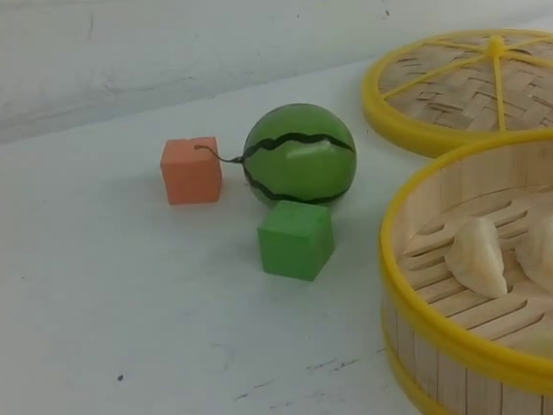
The range offset of the spot at pixel column 173, row 27 beyond the spot at pixel column 304, row 106 is 16.2 cm.
The estimated depth of the spot at pixel column 136, row 137 from the camera is 71.1 cm.
In the depth comparison of the spot at pixel column 412, row 191 and the spot at pixel column 251, row 201, the closer one is the spot at pixel column 412, row 191.
Measured from the camera, the spot at pixel column 223, row 256 is 55.9 cm away.
The spot at pixel column 251, row 201 lies at a distance from the spot at pixel column 136, row 137 of about 14.7 cm.
